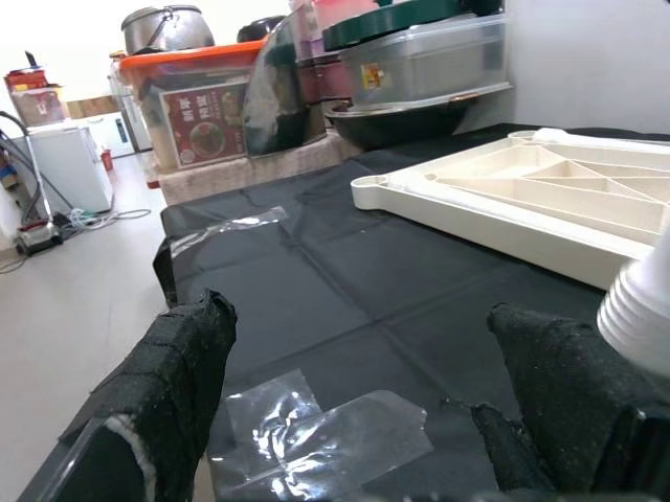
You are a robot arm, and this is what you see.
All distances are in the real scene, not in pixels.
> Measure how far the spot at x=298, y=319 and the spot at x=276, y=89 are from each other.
About 0.920m.
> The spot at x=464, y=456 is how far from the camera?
About 0.231m.
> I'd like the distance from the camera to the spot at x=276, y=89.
About 1.144m.
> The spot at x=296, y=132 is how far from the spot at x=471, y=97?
About 0.507m.
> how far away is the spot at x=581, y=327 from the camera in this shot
About 0.079m.
